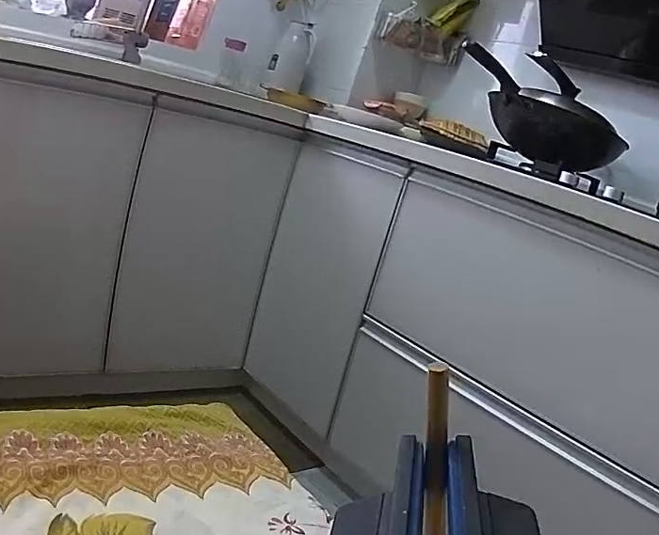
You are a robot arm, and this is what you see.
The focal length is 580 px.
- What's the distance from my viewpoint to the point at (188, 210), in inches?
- 52.1 inches
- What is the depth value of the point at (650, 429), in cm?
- 73.9 centimeters
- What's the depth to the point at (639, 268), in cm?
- 77.8 centimeters
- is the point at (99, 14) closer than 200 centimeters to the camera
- Yes
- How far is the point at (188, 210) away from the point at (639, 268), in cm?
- 96.8 centimeters
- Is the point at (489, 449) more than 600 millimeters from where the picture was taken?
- Yes
